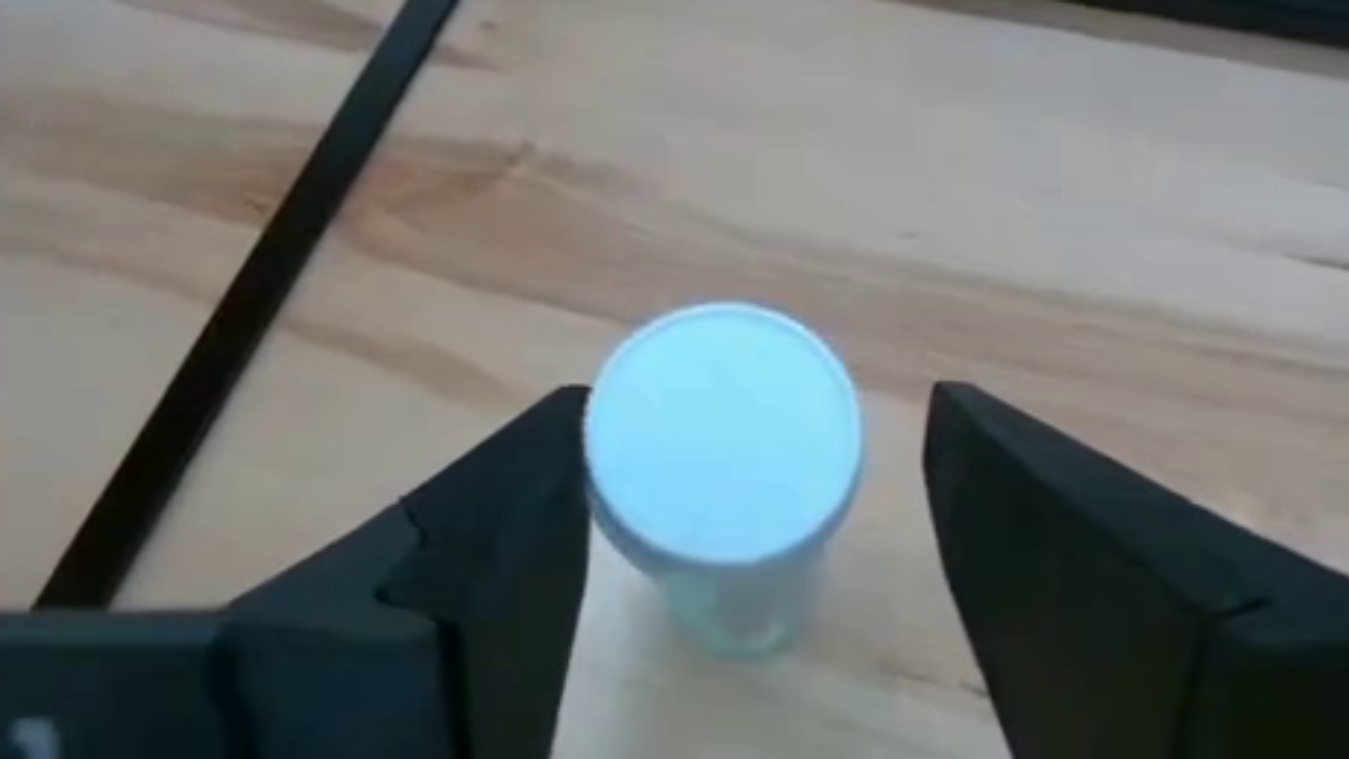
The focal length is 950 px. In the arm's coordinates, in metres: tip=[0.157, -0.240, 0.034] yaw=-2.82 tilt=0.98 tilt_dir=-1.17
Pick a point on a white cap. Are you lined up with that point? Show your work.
White cap: pixel (725, 438)
Where the gripper would land if it went straight down: (763, 424)
Error right in the image ≈ -0.003 m
Error up in the image ≈ -0.012 m
Image right, in the arm's axes = (cos(yaw), sin(yaw)) = (cos(-2.82), sin(-2.82)) = (-0.949, -0.316)
Image up, in the arm's axes = (-sin(yaw), cos(yaw)) = (0.316, -0.949)
Move = error right * image right + error up * image up = -0.003 * (-0.949, -0.316) + (-0.012) * (0.316, -0.949) = (-0.001, 0.012) m
Target = tip + move = (0.157, -0.240) + (-0.001, 0.012) = (0.156, -0.228) m
Length of the move = sqrt((-0.001)^2 + 0.012^2) = 0.012 m
Lined up (within 0.02 m)? 0.012 < 0.02, so yes
